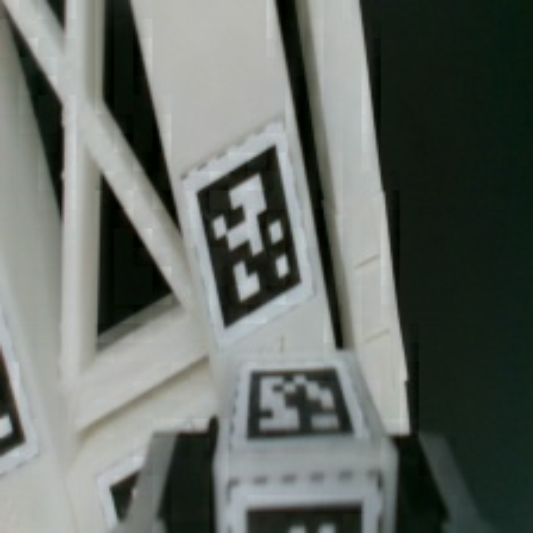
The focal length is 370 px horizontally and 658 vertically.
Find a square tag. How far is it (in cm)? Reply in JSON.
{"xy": [248, 236], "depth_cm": 9.7}
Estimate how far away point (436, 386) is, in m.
0.20
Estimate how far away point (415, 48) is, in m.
0.17
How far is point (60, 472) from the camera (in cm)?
10.0
